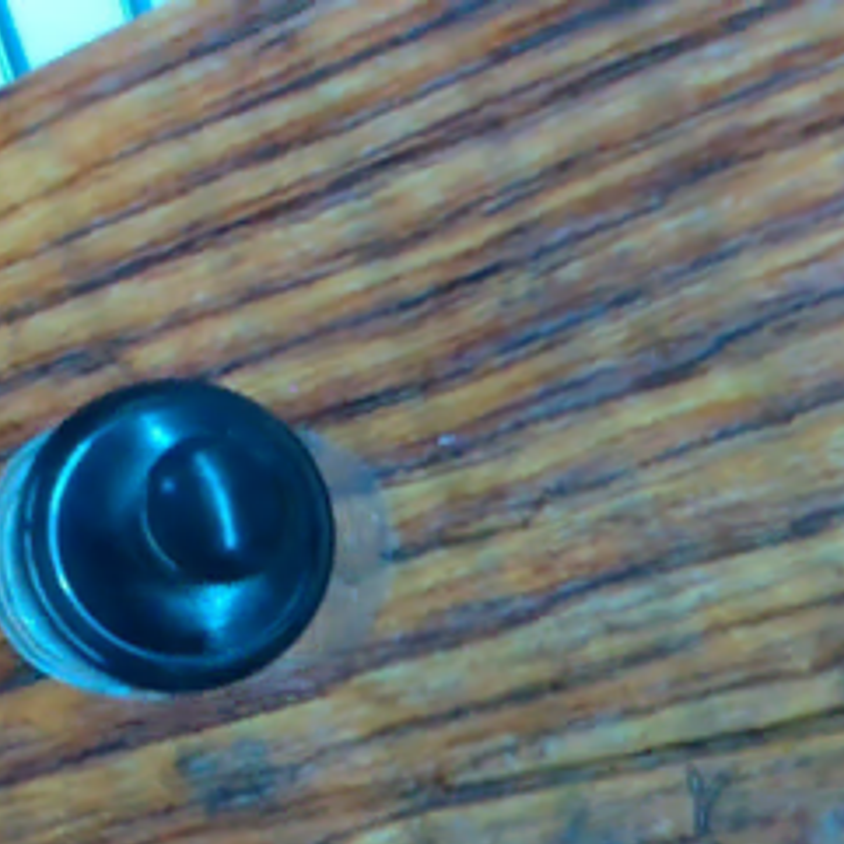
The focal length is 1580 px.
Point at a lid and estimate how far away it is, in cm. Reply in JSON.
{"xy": [173, 492], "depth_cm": 28.2}
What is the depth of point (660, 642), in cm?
39.9
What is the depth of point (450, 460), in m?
0.413
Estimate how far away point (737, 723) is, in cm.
39.5
